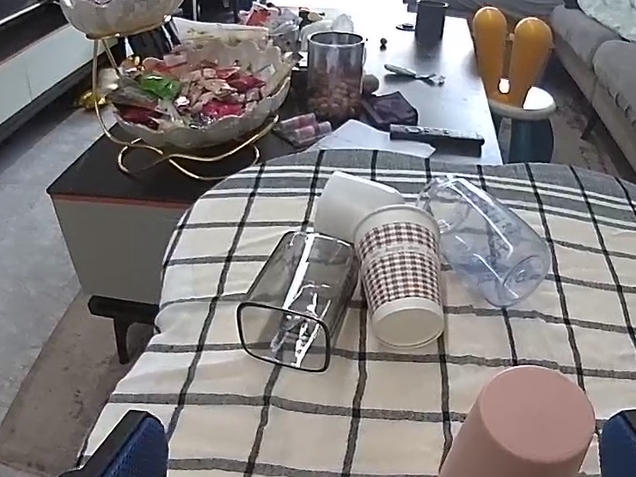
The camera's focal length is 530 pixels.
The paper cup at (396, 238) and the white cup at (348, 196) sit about 6 centimetres from each other.
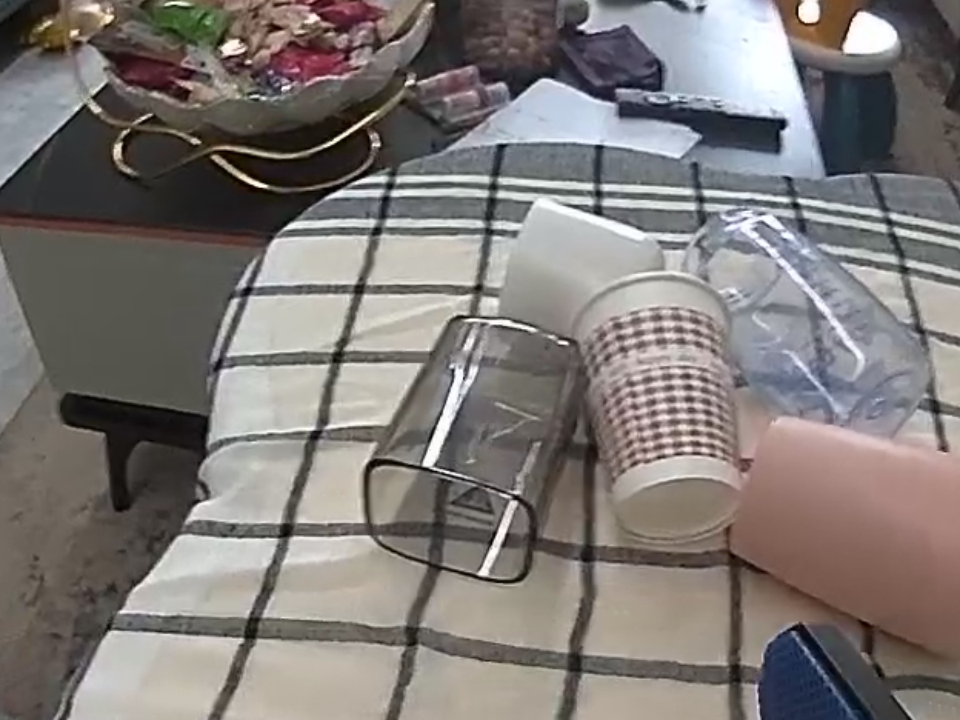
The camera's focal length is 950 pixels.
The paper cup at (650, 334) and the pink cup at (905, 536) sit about 13 centimetres from each other.
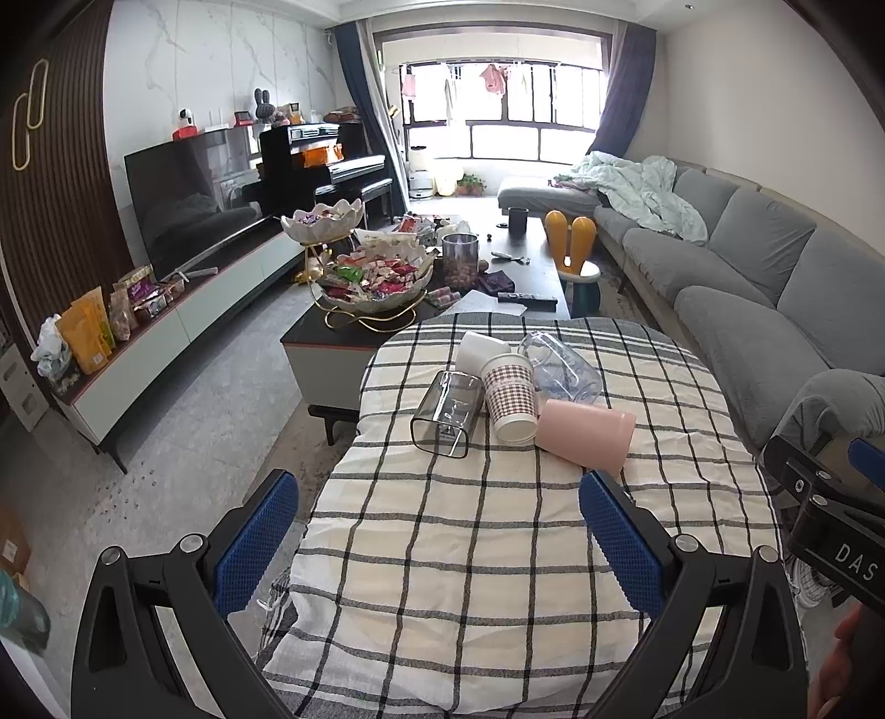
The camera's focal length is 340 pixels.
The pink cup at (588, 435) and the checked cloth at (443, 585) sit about 21 centimetres from each other.
